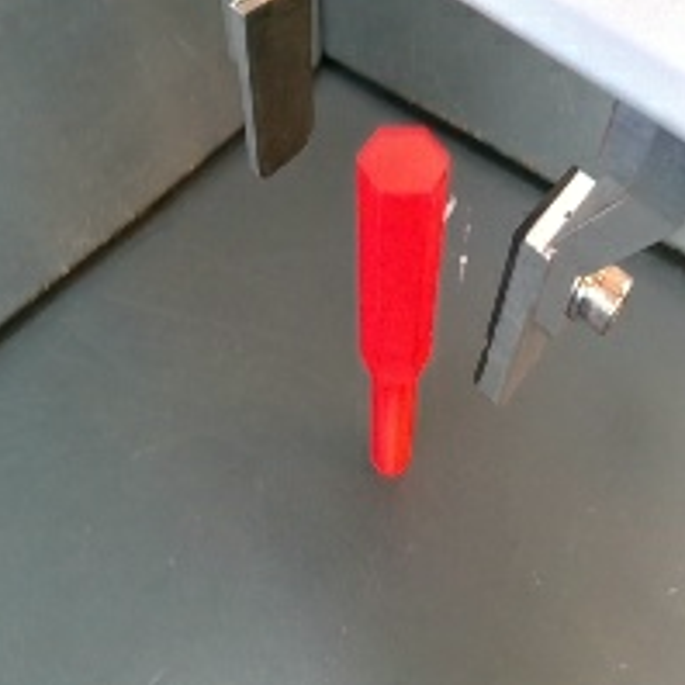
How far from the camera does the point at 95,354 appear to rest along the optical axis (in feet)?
0.780

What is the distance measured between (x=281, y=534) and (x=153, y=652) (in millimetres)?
50

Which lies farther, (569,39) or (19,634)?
(19,634)

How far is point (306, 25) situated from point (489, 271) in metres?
0.154

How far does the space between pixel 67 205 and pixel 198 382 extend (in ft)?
0.316

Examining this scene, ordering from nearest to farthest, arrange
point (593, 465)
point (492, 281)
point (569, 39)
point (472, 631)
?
point (569, 39)
point (472, 631)
point (593, 465)
point (492, 281)

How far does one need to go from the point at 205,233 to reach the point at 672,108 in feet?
0.776

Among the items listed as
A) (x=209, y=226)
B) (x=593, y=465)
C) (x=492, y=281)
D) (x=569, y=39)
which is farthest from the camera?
(x=209, y=226)

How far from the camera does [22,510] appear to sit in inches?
7.91

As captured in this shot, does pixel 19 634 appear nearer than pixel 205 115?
Yes

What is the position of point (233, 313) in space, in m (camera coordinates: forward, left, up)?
(0.246, 0.049, 0.010)

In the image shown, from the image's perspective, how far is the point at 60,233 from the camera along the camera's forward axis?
253mm

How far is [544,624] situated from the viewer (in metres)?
0.173

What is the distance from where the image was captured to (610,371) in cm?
22.1

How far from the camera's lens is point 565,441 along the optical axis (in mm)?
206

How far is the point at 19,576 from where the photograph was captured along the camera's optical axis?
18.8cm

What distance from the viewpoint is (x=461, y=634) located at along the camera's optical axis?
0.173m

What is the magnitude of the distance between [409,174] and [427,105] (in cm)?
19.7

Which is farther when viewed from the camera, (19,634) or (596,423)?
(596,423)

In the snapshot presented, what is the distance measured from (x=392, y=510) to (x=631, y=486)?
0.288 feet

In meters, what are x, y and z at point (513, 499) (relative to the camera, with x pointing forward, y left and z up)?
(0.195, -0.062, -0.043)

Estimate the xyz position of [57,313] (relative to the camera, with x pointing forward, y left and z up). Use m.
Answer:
(0.251, 0.132, 0.010)

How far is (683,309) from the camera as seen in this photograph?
23.6 cm
